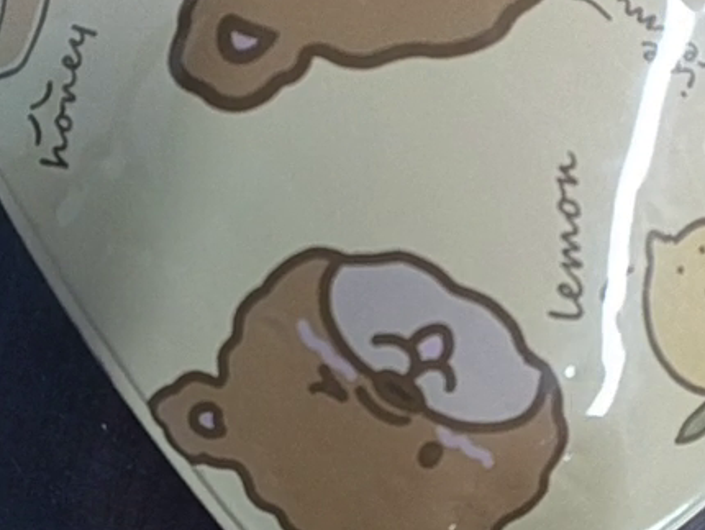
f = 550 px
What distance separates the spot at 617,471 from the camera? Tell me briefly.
About 7.8 cm from the camera.
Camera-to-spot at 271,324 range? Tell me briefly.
Maybe 8.0 cm.
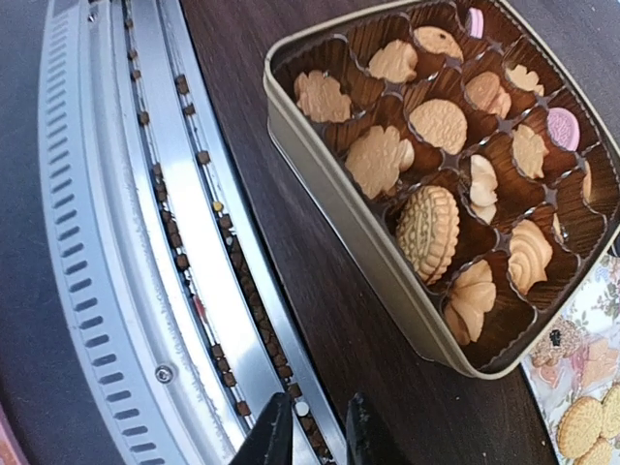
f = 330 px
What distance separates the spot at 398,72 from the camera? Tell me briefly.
About 15.6 cm from the camera.
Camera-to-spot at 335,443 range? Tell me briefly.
Maybe 15.4 cm.
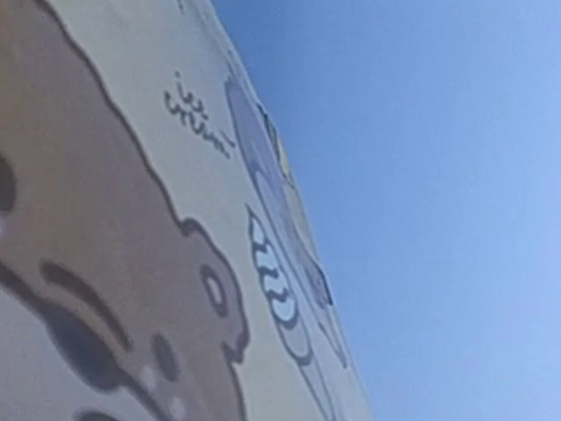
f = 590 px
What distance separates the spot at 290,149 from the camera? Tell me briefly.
About 63.3 cm from the camera.
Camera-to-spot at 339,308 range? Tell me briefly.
Maybe 63.1 cm.
